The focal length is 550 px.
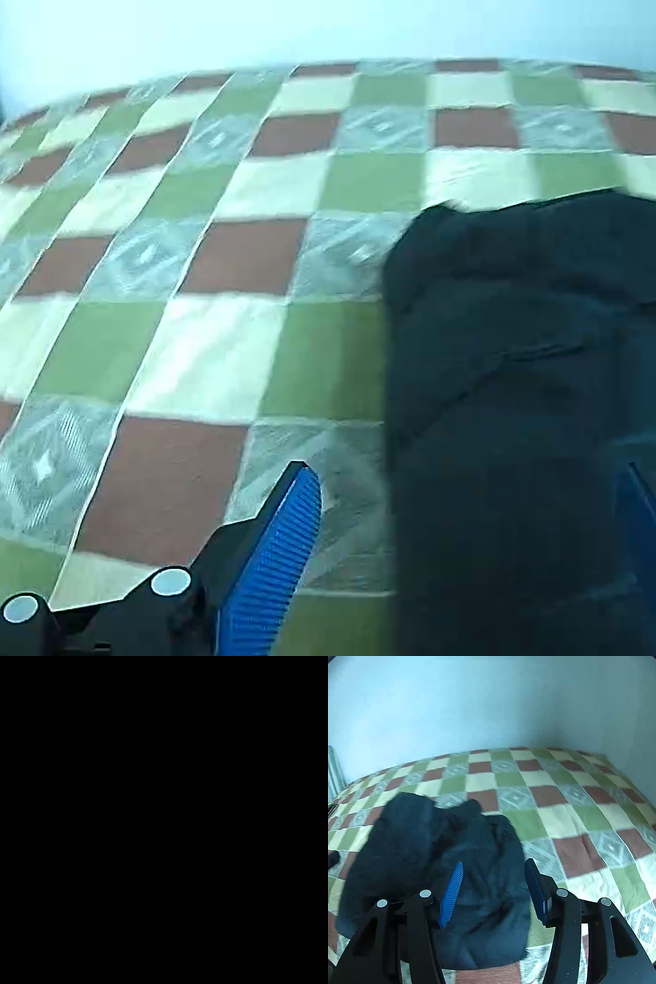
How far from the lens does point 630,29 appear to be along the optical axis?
2.086 feet

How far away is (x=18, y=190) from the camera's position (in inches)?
26.26

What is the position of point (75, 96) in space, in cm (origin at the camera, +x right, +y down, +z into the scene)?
(-50.2, -42.0, 90.8)

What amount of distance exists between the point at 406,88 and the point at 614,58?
1.085 ft

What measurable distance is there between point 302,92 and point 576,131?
1.172ft

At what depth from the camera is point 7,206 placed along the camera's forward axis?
25.16 inches

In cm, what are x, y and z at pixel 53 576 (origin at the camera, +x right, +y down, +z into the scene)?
(-17.3, 14.1, 27.8)

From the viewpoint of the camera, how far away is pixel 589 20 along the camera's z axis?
0.649 metres

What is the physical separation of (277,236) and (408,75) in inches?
14.34

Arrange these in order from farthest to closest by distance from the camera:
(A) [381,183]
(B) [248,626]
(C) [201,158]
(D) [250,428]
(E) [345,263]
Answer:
(C) [201,158]
(A) [381,183]
(E) [345,263]
(D) [250,428]
(B) [248,626]

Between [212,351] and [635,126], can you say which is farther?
[635,126]

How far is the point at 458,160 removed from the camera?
52.0cm

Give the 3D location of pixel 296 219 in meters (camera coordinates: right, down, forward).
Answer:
(-0.029, -0.095, 0.488)

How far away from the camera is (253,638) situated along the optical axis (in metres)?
0.080

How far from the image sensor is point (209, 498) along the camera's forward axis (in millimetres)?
306

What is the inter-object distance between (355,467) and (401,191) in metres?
0.280

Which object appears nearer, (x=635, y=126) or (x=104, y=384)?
(x=104, y=384)

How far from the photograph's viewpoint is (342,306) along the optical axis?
0.403 meters

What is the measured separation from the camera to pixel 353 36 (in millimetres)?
757

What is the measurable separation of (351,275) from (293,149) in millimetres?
228

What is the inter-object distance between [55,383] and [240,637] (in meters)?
0.375

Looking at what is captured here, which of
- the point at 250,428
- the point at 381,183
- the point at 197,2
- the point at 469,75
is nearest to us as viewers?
the point at 250,428

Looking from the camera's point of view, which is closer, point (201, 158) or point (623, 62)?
point (201, 158)
